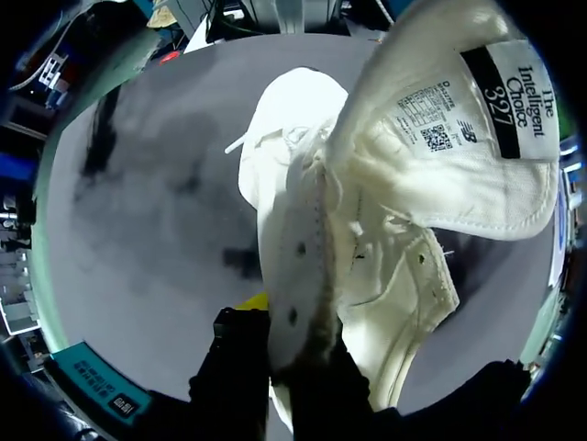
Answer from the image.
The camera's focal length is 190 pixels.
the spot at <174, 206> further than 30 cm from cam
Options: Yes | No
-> No
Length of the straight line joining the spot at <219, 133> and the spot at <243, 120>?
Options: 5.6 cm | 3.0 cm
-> 3.0 cm
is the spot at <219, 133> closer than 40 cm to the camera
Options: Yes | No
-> Yes
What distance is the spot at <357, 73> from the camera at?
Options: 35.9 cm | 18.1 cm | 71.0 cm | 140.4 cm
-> 18.1 cm
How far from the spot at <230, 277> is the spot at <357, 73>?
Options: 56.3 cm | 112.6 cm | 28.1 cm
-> 28.1 cm
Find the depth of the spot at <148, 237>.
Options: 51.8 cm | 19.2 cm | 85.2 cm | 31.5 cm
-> 19.2 cm
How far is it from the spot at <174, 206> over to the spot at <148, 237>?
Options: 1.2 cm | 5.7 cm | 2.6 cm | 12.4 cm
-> 5.7 cm
